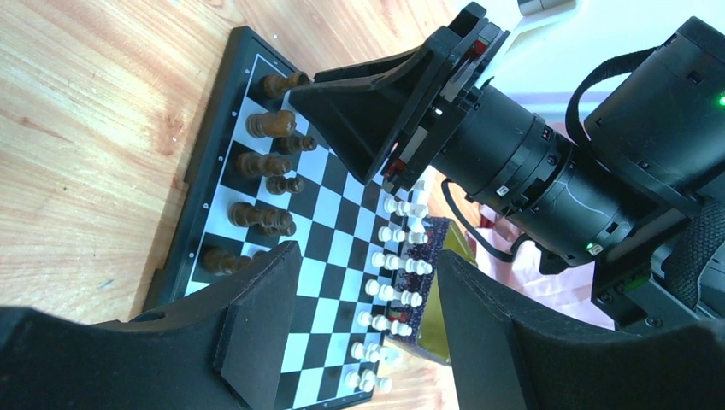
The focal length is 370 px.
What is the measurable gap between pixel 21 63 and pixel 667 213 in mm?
312

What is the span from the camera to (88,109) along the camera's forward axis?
0.188 meters

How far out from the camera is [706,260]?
16.4cm

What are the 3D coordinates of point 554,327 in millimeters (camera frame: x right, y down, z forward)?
(35, 23, 70)

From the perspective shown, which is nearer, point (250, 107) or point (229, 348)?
point (229, 348)

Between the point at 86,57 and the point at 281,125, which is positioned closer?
the point at 86,57

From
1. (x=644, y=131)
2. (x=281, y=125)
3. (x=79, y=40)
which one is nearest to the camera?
(x=644, y=131)

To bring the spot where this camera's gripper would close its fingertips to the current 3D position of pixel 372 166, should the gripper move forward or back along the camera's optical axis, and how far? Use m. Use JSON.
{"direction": "forward", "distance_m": 0.072}

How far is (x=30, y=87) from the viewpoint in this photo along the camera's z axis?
16.9 cm

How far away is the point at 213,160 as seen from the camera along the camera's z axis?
23.2cm

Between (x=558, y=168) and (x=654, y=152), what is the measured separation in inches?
1.58

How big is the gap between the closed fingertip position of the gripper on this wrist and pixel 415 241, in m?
0.271

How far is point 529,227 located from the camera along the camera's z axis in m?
0.207

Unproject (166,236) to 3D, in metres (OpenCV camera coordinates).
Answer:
(-0.126, 0.017, 0.227)

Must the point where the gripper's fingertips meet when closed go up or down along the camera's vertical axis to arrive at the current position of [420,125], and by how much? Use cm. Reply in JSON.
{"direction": "up", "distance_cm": 6.2}

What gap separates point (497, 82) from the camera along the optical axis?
74.2 centimetres

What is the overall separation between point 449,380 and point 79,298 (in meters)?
0.642

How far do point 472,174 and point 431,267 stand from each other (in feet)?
0.696

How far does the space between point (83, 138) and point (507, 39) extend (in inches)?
8.61

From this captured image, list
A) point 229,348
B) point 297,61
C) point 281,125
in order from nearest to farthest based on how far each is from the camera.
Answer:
point 229,348 → point 281,125 → point 297,61

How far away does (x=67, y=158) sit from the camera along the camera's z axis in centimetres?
18.2

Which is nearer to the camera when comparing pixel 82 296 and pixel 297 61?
pixel 82 296

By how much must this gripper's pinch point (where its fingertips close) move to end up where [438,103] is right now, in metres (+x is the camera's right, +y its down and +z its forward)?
(0.035, -0.071, 0.036)

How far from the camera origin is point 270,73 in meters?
0.265

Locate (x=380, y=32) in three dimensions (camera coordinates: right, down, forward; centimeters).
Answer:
(1.2, -19.6, 40.8)

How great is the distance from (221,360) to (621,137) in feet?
0.602

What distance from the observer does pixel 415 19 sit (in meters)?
0.474
